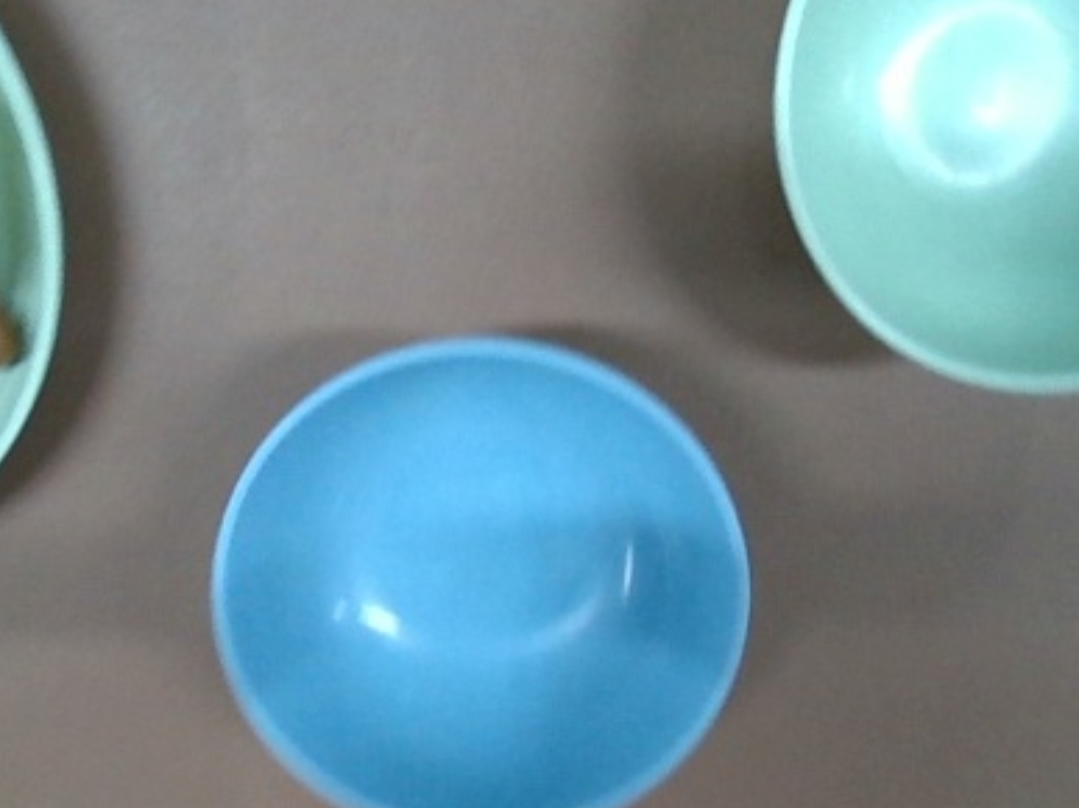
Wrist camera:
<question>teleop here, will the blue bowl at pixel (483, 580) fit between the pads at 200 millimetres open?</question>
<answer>Yes.</answer>
